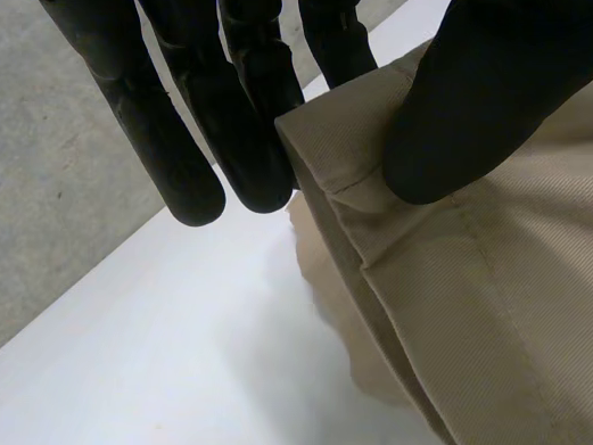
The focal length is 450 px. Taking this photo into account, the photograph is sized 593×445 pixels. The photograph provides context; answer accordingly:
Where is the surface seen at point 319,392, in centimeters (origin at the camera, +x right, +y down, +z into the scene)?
(1.6, 11.8, 31.2)

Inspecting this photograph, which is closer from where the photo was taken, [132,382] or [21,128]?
[132,382]

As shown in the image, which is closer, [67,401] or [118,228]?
[67,401]

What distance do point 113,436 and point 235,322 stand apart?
0.436 feet

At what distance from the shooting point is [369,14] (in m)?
0.738

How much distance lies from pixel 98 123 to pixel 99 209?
0.113m

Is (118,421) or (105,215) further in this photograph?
(105,215)

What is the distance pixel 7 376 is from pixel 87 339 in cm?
10.5

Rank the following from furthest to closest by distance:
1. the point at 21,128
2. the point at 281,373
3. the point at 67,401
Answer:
the point at 21,128 → the point at 67,401 → the point at 281,373

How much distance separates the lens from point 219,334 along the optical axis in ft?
1.323

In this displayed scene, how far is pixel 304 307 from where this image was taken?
372 mm

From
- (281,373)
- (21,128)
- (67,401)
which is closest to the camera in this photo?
(281,373)

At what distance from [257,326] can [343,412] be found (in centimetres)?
11.8

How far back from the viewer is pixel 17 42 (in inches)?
20.47

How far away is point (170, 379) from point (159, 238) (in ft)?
0.758

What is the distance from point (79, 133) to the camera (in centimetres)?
57.0

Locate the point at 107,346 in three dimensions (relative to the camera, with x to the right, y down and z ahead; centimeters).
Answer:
(-19.8, 13.0, 47.6)

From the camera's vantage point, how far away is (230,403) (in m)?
0.342

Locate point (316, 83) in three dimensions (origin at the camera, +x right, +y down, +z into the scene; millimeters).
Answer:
(32, -216, 690)

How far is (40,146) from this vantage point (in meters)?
0.553

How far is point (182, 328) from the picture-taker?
435 mm

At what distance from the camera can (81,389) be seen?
0.441 metres

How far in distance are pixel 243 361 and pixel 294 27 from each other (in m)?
0.517
